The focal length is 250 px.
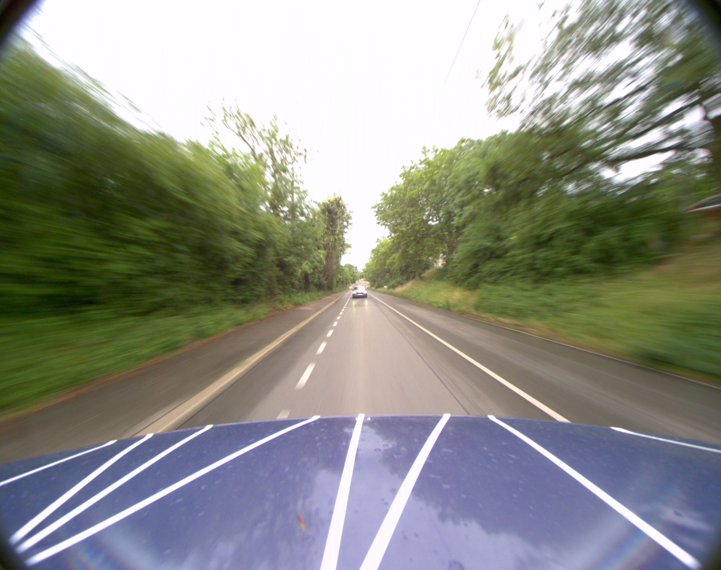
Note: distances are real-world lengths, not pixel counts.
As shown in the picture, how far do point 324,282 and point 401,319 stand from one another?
19365mm

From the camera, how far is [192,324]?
7232 mm

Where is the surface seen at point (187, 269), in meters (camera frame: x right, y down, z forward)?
(-4.88, -0.51, 7.10)

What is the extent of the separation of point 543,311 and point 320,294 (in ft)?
72.8

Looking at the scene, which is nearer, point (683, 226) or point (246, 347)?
point (246, 347)

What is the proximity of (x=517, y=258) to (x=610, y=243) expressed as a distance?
132 inches

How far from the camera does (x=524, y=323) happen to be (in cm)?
912

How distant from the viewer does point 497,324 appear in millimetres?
10309

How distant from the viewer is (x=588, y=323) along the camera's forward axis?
23.0ft

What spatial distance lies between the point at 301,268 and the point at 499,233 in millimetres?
14504

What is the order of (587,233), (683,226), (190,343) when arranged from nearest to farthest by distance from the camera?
(190,343) → (683,226) → (587,233)

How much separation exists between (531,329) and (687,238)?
5.67m

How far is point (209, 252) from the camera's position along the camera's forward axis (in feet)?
23.8

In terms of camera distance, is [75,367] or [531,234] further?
[531,234]

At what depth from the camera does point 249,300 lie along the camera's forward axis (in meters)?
11.1

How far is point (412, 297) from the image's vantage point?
27347 millimetres

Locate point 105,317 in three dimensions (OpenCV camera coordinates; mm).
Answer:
(-4977, 580, 4907)

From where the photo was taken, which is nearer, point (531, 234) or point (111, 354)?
point (111, 354)

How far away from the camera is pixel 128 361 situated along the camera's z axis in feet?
14.3

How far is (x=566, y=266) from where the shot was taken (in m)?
9.31

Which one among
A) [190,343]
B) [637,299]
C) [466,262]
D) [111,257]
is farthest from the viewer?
[466,262]

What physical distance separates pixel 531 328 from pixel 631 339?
2.99 metres

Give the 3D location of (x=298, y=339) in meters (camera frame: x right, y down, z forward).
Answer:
(-2.02, 1.66, 8.11)
